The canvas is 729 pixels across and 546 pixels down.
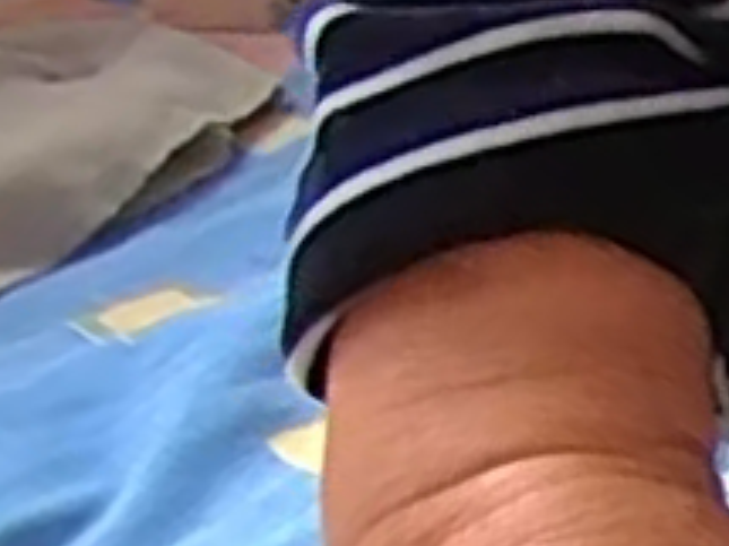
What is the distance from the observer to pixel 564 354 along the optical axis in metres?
0.254

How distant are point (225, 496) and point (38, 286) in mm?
184

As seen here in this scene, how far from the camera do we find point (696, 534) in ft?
0.792

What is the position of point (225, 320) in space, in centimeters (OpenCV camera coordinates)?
(-4.0, 1.4, 55.6)

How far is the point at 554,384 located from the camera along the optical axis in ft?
0.831

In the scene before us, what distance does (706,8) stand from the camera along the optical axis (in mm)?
280

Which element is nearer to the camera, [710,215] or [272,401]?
[710,215]

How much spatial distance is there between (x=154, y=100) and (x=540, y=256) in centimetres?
46.8

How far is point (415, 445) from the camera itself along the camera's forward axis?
26.0cm

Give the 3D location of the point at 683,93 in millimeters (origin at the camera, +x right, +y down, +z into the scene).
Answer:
(45, -26, 268)

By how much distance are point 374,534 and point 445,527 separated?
0.016 m

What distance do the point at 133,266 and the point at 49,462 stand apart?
14.3 centimetres

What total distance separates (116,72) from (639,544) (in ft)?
1.733

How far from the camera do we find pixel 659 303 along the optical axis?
0.863ft

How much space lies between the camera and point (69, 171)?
26.38 inches

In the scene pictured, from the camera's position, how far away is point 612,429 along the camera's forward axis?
0.251 m

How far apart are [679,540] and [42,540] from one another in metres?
0.272

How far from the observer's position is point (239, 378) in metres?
0.523

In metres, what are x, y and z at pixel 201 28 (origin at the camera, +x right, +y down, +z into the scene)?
(-0.074, -0.111, 0.877)
